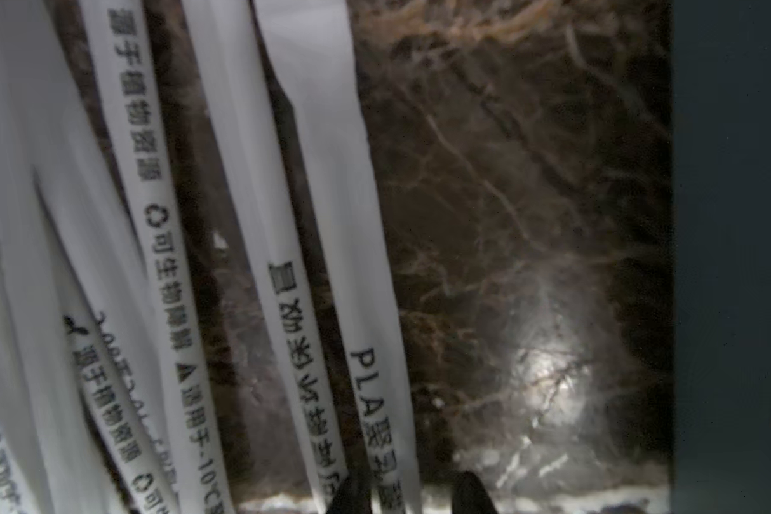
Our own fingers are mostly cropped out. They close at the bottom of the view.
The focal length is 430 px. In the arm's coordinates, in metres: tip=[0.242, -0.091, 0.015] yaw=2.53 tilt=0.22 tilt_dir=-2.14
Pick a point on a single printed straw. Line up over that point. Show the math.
Single printed straw: pixel (371, 380)
Going straight down, the gripper lands at: (403, 486)
Gap right in the image ≈ -0.006 m
Gap up in the image ≈ 0.025 m
Image right, in the arm's axes = (cos(yaw), sin(yaw)) = (cos(2.53), sin(2.53)) = (-0.819, 0.574)
Image up, in the arm's axes = (-sin(yaw), cos(yaw)) = (-0.574, -0.819)
Move = gap right × image right + gap up × image up = -0.006 × (-0.819, 0.574) + 0.025 × (-0.574, -0.819) = (-0.009, -0.024) m
New position = tip + move = (0.242, -0.091) + (-0.009, -0.024) = (0.233, -0.115) m
Length of the move = √((-0.009)² + (-0.024)²) = 0.026 m
Already lined up (within 0.02 m)? 0.026 ≥ 0.02, so no
